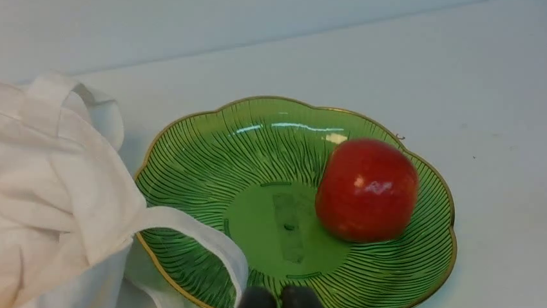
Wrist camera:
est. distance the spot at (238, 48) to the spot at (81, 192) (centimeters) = 34.3
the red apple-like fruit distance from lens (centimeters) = 41.3
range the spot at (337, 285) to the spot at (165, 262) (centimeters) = 12.5
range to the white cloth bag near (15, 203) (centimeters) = 43.3
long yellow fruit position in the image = No long yellow fruit in view
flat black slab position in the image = Flat black slab not visible
